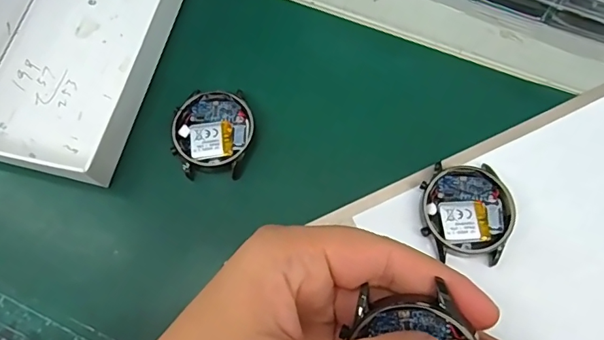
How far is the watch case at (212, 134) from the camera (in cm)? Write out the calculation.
Endpoints: (193, 91), (193, 179)
True size ≈ 4.9 cm
Size in the image = 179 − 91 = 88 px
Focal length ≈ 470 px
Distance = focal length × true size / size in the image = 470 × 4.9 / 88 = 26.2 cm
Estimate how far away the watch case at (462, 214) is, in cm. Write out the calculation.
Endpoints: (488, 165), (488, 265)
True size ≈ 5.1 cm
Size in the image = 265 − 165 = 100 px
Distance = focal length × true size / size in the image = 470 × 5.1 / 100 = 24.0 cm
